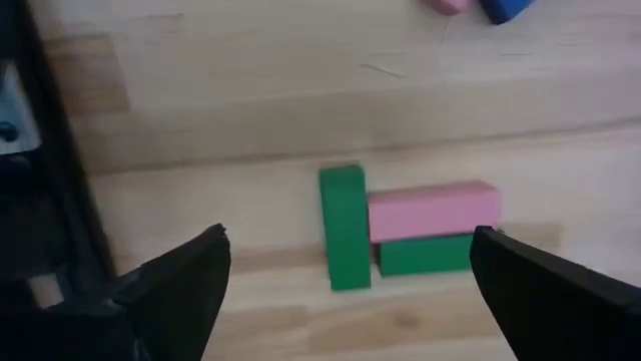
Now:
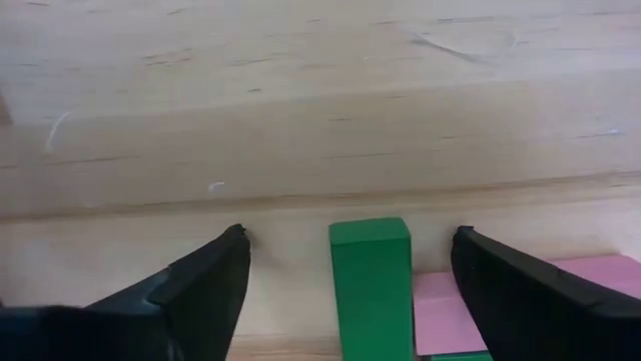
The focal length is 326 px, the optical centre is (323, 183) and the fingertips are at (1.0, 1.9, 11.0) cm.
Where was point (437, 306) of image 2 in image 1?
[382, 208]
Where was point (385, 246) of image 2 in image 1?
[350, 183]
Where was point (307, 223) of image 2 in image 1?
[305, 169]
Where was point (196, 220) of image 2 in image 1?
[239, 169]
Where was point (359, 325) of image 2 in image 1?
[337, 236]
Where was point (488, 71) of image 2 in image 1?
[403, 82]
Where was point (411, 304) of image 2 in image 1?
[366, 212]
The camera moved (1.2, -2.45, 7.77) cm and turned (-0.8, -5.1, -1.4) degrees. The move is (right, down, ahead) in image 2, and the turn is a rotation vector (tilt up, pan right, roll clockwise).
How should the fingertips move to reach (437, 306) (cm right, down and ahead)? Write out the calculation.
Match in image 1: (382, 208)
Lens distortion: small
With the camera's turn undone = (382, 208) rotated by (0.8, 5.1, 1.4) degrees = (412, 206)
Disparity in y = 206 - 306 = -100 px
Pixels from centre = 206 - 183 = 23 px
Depth = (focal length × move down - pixels from centre × move ahead) / disparity = (326 × (-2.45) - 23 × 7.77) / (-100) = (-798.7 - 178.71) / (-100) = -977.41 / (-100) = 9.8 cm
Right of the camera = (x - centre x) × depth / focal length = (437 - 323) × 9.8 / 326 = 3.4 cm
Down from the camera = (y - centre y) × depth / focal length = (306 - 183) × 9.8 / 326 = 3.7 cm
From the fingertips = (right, down, depth) - fingertips = (3.4, 3.7, 9.8) - (1.0, 1.9, 11.0) = (2.4, 1.8, -1.2) cm
Between the fingers? maybe
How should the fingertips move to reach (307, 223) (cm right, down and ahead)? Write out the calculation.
Match in image 1: (305, 169)
Lens distortion: small
With the camera's turn undone = (305, 169) rotated by (0.8, 5.1, 1.4) degrees = (334, 164)
Disparity in y = 164 - 223 = -59 px
Pixels from centre = 164 - 183 = -19 px
Depth = (focal length × move down - pixels from centre × move ahead) / disparity = (326 × (-2.45) - (-19) × 7.77) / (-59) = (-798.7 - (-147.63)) / (-59) = -651.07 / (-59) = 11.0 cm
Right of the camera = (x - centre x) × depth / focal length = (307 - 323) × 11.0 / 326 = -0.5 cm
Down from the camera = (y - centre y) × depth / focal length = (223 - 183) × 11.0 / 326 = 1.3 cm
From the fingertips = (right, down, depth) - fingertips = (-0.5, 1.3, 11.0) - (1.0, 1.9, 11.0) = (-1.5, -0.6, 0.0) cm
Between the fingers? yes
